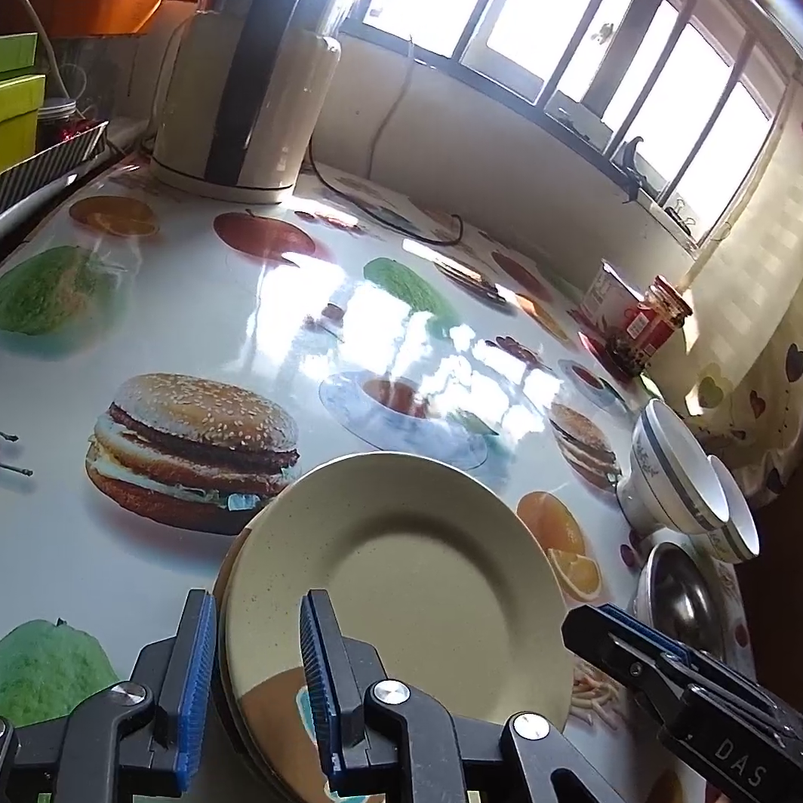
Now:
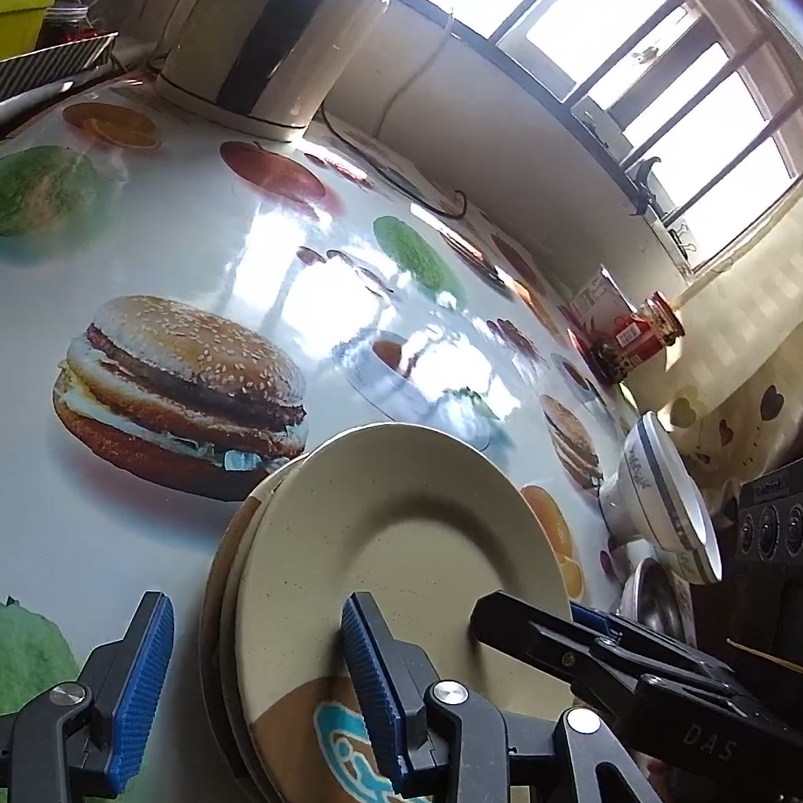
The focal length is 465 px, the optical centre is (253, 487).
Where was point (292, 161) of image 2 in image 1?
[282, 222]
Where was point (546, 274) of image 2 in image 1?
[554, 280]
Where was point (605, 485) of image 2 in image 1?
[622, 480]
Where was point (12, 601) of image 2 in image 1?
[61, 622]
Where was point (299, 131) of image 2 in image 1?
[286, 191]
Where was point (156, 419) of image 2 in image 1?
[170, 475]
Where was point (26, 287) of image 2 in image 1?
[56, 378]
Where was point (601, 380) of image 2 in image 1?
[618, 377]
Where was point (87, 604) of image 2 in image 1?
[119, 622]
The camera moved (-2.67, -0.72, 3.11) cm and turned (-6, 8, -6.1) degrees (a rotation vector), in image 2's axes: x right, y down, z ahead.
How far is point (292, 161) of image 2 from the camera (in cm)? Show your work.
Same point in image 1: (282, 222)
Lens distortion: too large to triangulate
Estimated depth ~ 29.6 cm
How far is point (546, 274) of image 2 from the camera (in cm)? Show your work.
Same point in image 1: (554, 280)
Lens distortion: too large to triangulate
Estimated depth ~ 53.7 cm
